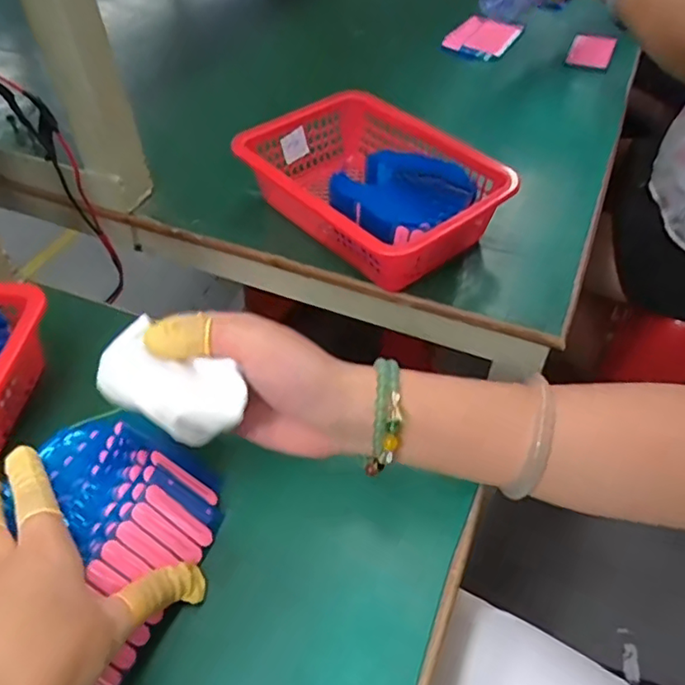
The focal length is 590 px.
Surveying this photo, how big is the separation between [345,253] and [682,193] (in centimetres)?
49.0

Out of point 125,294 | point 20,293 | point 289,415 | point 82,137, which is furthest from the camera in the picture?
point 125,294

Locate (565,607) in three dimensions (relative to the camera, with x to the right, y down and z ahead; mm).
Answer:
(375, 445, 986)

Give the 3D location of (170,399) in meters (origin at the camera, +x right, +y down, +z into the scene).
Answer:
(-0.088, 0.029, 0.299)

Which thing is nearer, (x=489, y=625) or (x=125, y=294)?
(x=489, y=625)

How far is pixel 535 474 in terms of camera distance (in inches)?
12.86

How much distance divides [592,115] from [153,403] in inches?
24.38

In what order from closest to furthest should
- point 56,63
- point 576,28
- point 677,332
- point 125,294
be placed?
point 56,63 → point 125,294 → point 576,28 → point 677,332

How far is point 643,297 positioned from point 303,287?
513mm

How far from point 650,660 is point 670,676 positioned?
33 millimetres

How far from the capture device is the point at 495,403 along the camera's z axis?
1.087 ft

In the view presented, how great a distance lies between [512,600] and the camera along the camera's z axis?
100.4cm

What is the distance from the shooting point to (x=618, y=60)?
800 mm

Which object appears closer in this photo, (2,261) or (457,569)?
(457,569)

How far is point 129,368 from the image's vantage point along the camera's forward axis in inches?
11.89

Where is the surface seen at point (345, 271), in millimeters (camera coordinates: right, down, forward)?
(2, -59, 492)

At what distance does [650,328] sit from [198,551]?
724 mm

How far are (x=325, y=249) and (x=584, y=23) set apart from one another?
485 mm

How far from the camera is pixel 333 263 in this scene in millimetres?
500

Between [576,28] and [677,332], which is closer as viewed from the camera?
[576,28]

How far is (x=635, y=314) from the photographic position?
82.0 cm

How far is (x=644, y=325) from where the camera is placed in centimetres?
82.6

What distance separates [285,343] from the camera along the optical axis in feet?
1.025
